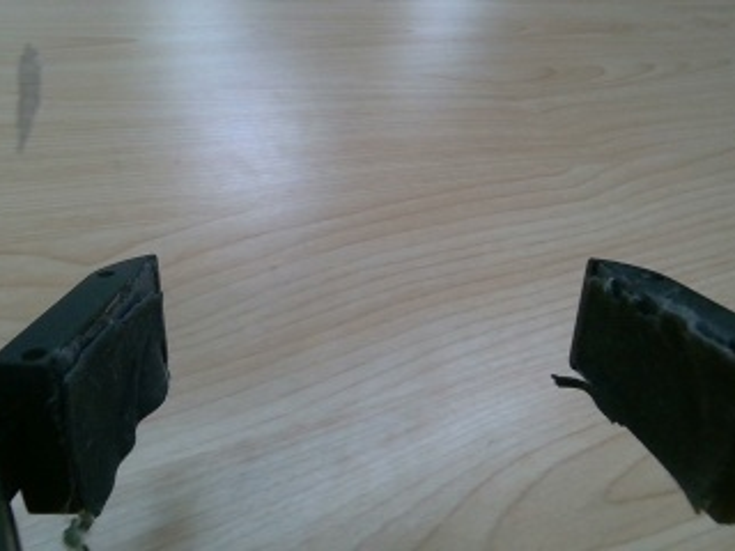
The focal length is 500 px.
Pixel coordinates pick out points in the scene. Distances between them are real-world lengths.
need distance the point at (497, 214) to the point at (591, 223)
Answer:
around 1.7 inches
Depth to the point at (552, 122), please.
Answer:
around 11.2 inches
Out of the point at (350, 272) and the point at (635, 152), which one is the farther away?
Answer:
the point at (635, 152)
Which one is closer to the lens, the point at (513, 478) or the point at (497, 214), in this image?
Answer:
the point at (513, 478)
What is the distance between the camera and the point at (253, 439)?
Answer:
around 5.1 inches
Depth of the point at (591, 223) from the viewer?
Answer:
around 8.9 inches
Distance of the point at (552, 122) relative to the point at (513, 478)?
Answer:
around 8.3 inches
